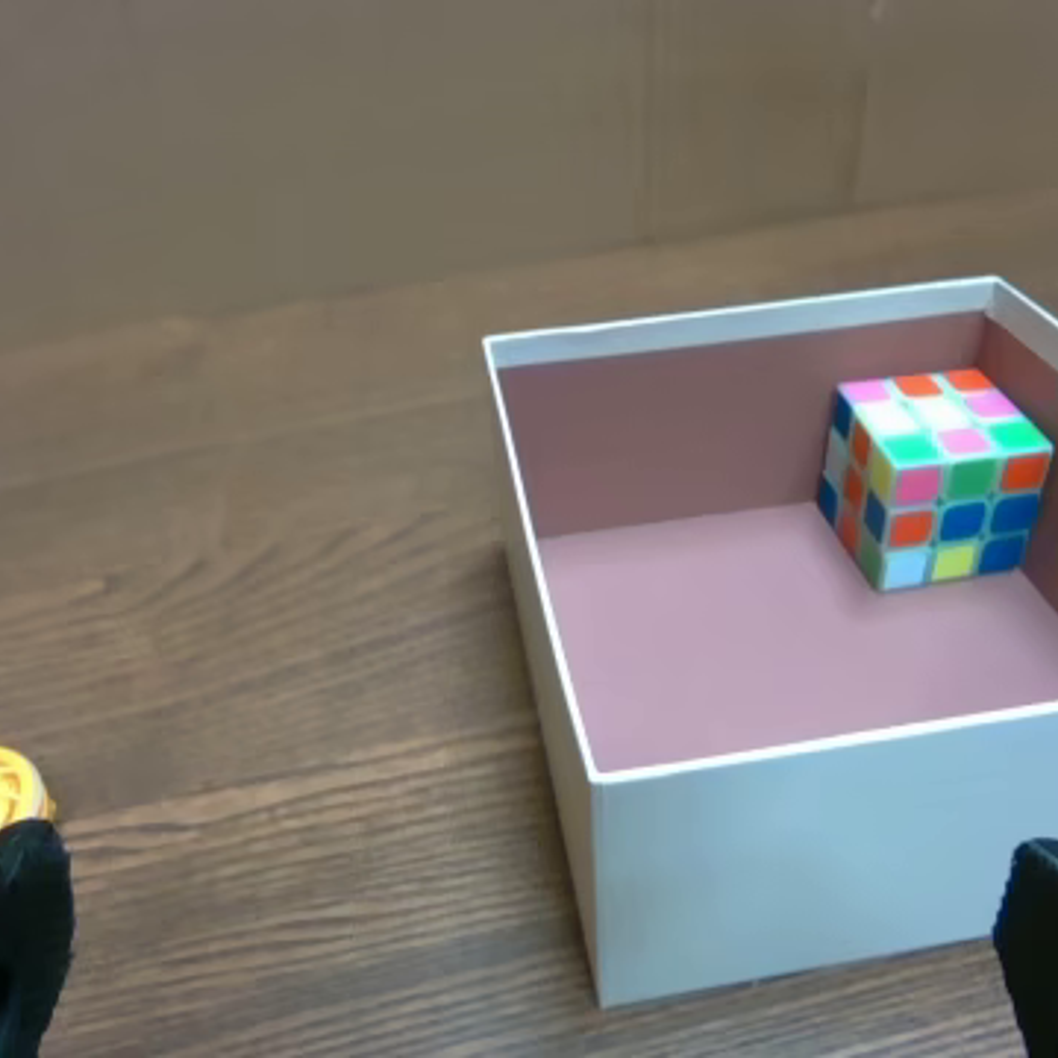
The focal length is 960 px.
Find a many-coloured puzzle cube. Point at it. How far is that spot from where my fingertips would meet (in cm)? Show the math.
Where the fingertips would meet: pixel (529, 871), depth ~ 9.5 cm
Many-coloured puzzle cube: pixel (938, 456), depth ~ 31.6 cm
Forward = object depth - fingertip depth = 31.6 - 9.5 = 22.1 cm
Right of the fingertips ~ 13.4 cm
Down from the fingertips ~ -5.9 cm
Distance = sqrt(forward**2 + right**2 + down**2) = sqrt(22.1**2 + 13.4**2 + (-5.9)**2) = 26.5 cm
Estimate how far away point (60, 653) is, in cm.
34.6
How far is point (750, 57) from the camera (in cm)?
56.3
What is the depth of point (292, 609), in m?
0.358
